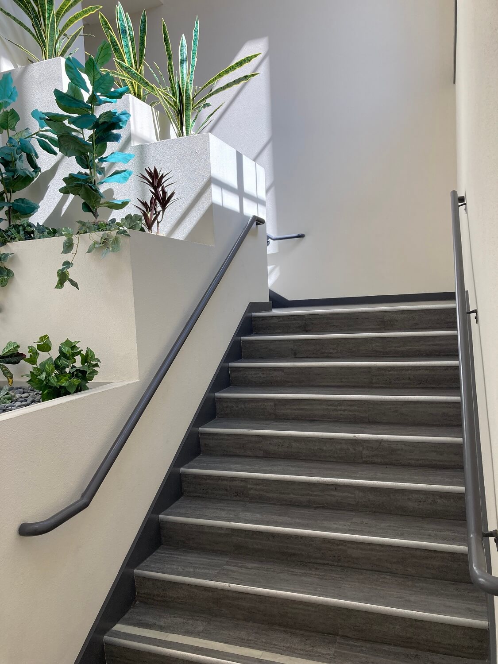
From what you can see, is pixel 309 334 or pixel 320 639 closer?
pixel 320 639

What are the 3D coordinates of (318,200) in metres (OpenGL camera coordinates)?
(0.67, 1.26, -5.05)

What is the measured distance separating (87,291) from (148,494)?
101 centimetres

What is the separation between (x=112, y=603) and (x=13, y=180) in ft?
6.84

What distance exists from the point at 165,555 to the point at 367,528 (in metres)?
0.96

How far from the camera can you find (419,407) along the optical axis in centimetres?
283

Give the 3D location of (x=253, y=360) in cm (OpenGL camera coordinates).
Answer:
(3, -20, -357)

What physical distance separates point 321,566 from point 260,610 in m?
0.33

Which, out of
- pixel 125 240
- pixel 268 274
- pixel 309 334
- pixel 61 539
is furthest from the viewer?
pixel 268 274

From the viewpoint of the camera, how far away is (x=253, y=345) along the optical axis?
3.66 m

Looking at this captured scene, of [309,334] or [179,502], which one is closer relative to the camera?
[179,502]

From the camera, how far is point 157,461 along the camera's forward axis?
2635 mm

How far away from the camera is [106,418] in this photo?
225cm

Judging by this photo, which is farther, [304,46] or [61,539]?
[304,46]

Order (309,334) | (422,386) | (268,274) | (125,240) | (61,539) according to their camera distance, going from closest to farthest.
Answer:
(61,539), (125,240), (422,386), (309,334), (268,274)

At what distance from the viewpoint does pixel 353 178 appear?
4.92m

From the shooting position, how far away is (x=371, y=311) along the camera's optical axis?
354 cm

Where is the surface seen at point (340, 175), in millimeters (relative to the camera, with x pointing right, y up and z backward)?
(854, 1462, -4961)

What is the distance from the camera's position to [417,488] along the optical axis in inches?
93.7

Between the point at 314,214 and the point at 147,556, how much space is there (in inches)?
140

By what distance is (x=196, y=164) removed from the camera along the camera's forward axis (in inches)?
129

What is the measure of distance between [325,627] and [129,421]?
1145mm

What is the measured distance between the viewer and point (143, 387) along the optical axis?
2496mm
